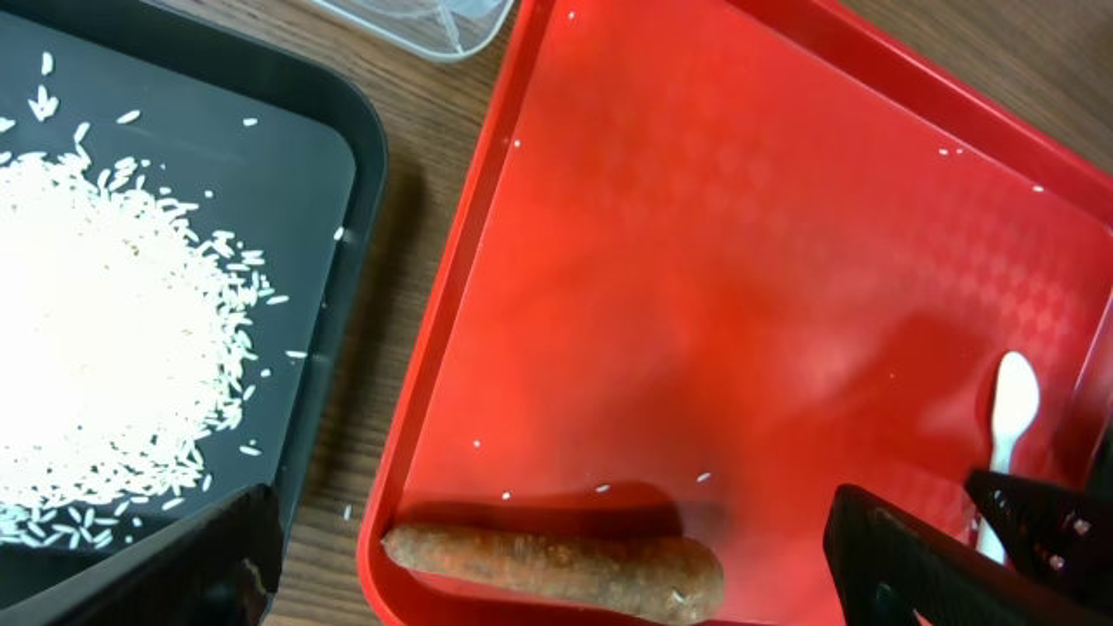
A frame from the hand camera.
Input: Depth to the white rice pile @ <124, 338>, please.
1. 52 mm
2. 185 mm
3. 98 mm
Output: 2.
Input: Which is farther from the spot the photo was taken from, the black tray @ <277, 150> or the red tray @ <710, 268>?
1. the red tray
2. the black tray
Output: 1.
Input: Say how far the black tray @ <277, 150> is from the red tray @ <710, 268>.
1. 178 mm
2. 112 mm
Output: 1.
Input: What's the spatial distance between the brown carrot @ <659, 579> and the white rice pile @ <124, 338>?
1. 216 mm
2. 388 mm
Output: 1.
